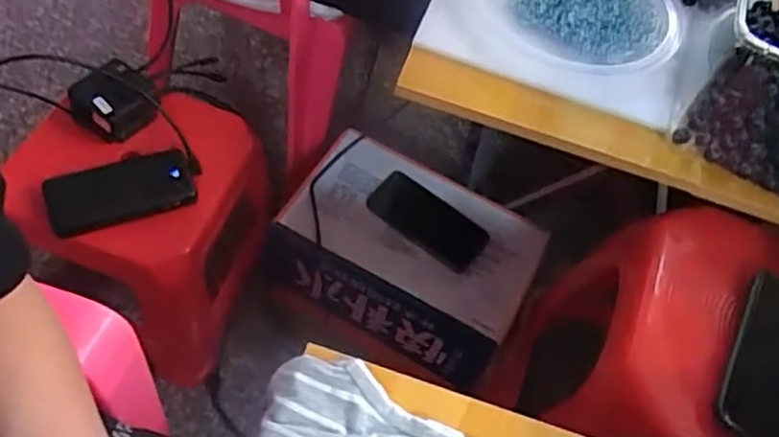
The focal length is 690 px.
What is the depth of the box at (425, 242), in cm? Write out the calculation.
Opposite edges: (295, 192), (513, 320)
True span ≈ 34.9 cm
Span in pixels = √((513 − 295)² + (320 − 192)²) = 253 px
Depth = focal length × true span ÷ span in pixels = 690 × 34.9 ÷ 253 = 95.2 cm
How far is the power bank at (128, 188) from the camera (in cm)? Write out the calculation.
Opposite edges: (46, 211), (191, 172)
True span ≈ 17.1 cm
Span in pixels = √((191 − 46)² + (211 − 172)²) = 150 px
Depth = focal length × true span ÷ span in pixels = 690 × 17.1 ÷ 150 = 78.7 cm
